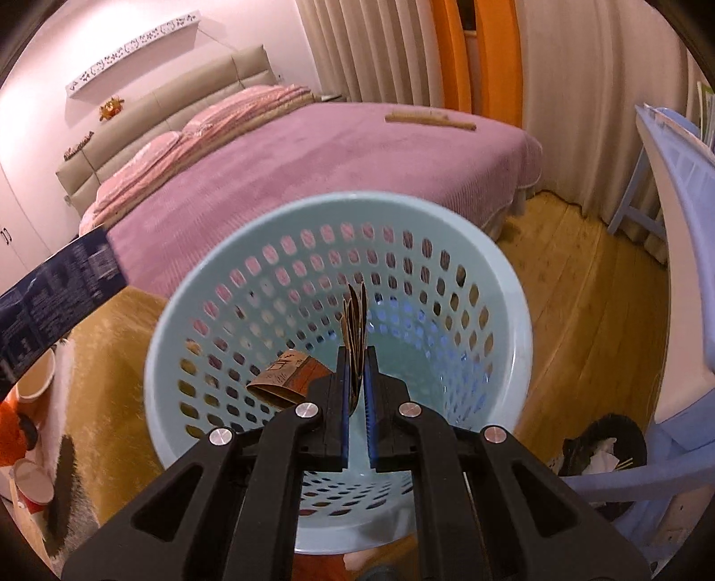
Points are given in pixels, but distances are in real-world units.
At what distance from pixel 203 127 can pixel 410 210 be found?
1.613m

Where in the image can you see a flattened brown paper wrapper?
(355, 322)

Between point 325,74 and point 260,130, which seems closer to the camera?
point 260,130

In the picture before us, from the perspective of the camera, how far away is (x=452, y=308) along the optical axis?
227mm

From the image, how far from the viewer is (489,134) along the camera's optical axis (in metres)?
0.701

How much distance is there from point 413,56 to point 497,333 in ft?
6.038

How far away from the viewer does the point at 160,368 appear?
0.529 feet

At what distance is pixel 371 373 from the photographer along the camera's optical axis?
0.101m

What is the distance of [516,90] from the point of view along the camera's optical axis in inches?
38.77

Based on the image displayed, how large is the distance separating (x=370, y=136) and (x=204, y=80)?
5.584 feet

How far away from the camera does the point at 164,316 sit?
0.618 ft

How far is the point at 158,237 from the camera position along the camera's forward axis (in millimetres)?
694

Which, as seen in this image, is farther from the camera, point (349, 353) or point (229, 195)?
point (229, 195)

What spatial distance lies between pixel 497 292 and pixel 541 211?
4.633 feet

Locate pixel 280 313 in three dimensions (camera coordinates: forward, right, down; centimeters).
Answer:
(30.6, -8.8, 2.7)

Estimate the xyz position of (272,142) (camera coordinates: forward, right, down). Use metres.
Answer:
(1.002, -0.357, -0.622)

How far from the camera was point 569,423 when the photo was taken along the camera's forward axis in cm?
57.0

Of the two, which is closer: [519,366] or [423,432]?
[423,432]

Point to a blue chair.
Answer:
[670,313]
